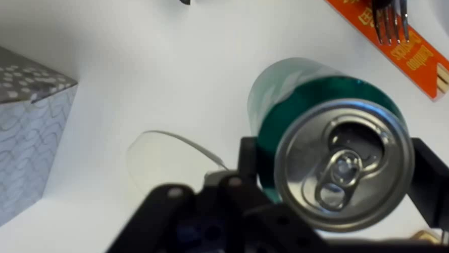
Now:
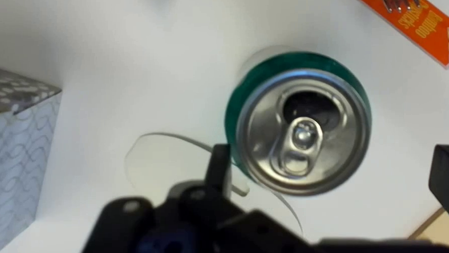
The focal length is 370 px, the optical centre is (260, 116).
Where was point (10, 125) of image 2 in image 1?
[28, 112]
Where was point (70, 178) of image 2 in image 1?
[77, 163]
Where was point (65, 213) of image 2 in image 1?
[69, 194]
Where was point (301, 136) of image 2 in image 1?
moved
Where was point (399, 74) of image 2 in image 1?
hidden
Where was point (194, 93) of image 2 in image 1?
[195, 98]
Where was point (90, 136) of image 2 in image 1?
[98, 127]
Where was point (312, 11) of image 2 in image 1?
[312, 35]
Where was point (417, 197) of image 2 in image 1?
[395, 218]
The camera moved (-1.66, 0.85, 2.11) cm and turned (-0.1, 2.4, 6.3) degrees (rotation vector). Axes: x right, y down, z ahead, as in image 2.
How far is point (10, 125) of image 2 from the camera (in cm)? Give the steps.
In image 1: (28, 112)
Lens distortion: small
Corrected for the turn = (28, 112) rotated by (0.1, -2.4, -6.3) degrees = (7, 138)
Parallax in y = 138 − 125 = 13 px
Pixels from centre = 138 − 116 = 22 px
Depth = (focal length × move down − pixels from centre × move ahead) ÷ parallax = (370 × 0.85 − 22 × 2.11) ÷ 13 = (314.5 − 46.42) ÷ 13 = 268.08 ÷ 13 = 20.6 cm
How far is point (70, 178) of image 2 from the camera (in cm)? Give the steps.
In image 1: (77, 163)
Lens distortion: small
Corrected for the turn = (77, 163) rotated by (0.1, -2.4, -6.3) degrees = (64, 184)
Parallax in x = 64 − 70 = -6 px, too small to triangulate
Depth by eye ≈ 28.7 cm
